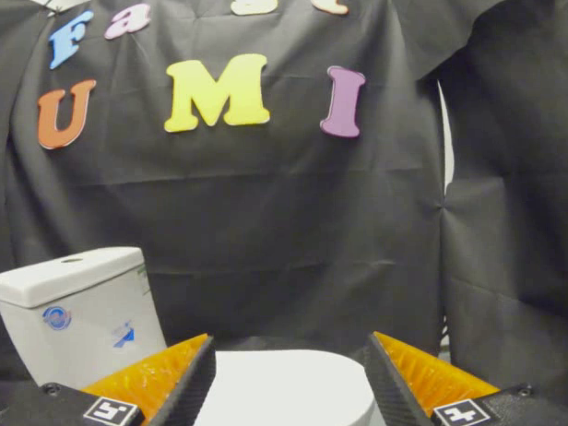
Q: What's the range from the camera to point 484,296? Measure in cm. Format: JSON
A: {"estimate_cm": 72.2}
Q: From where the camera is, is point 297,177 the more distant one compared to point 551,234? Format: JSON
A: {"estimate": true}
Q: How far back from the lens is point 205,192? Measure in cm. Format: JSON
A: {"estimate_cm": 106.7}
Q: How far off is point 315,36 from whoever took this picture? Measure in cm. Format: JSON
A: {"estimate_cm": 98.1}
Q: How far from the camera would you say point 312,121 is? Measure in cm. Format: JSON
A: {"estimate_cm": 103.3}
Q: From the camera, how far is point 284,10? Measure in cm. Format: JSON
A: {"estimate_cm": 97.7}
